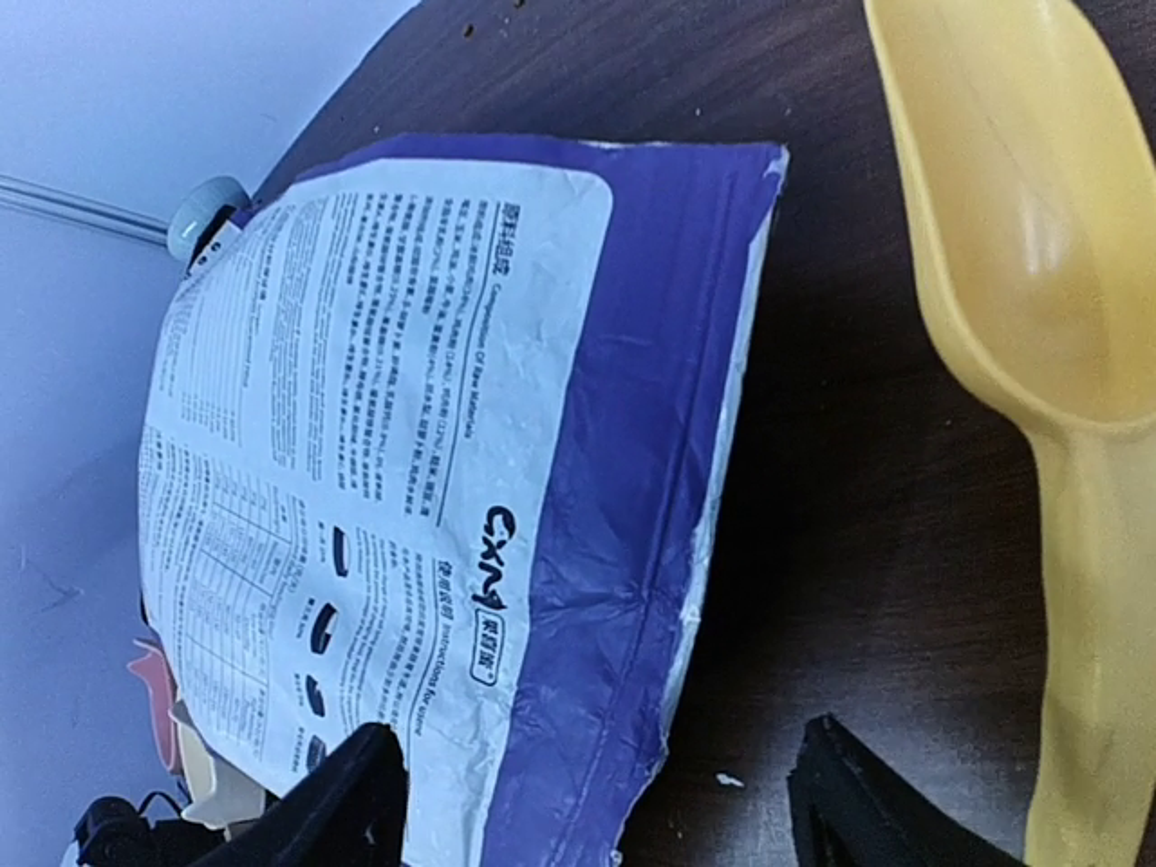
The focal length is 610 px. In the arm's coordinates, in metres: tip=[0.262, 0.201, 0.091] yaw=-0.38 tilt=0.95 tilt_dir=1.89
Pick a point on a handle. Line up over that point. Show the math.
Handle: at (1097, 483)
Spot straight below the gripper: (792, 686)
Offset right in the picture ~ 0.079 m
Offset up in the picture ~ 0.039 m
Picture right, in the arm's axes = (cos(yaw), sin(yaw)) = (cos(-0.38), sin(-0.38)) = (0.929, -0.371)
Picture up, in the arm's axes = (-sin(yaw), cos(yaw)) = (0.371, 0.929)
Move = offset right * picture right + offset up * picture up = 0.079 * (0.929, -0.371) + 0.039 * (0.371, 0.929) = (0.088, 0.007) m
New position = tip + move = (0.262, 0.201) + (0.088, 0.007) = (0.350, 0.208) m
Distance to move = sqrt(0.088**2 + 0.007**2) = 0.088 m
Lined up already (within 0.02 m)? 0.088 >= 0.02, so no
